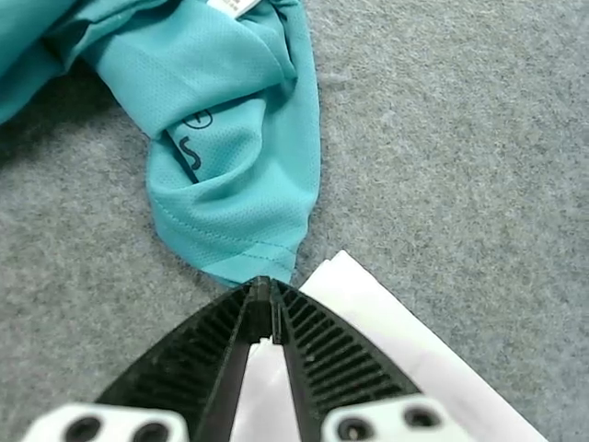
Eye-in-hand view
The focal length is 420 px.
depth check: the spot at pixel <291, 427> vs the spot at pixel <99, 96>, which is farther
spot at pixel <99, 96>
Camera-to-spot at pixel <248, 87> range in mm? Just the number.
161
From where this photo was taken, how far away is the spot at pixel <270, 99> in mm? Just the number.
177
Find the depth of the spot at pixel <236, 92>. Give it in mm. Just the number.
157
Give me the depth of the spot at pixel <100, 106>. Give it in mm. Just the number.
170
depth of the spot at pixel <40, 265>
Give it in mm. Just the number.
148
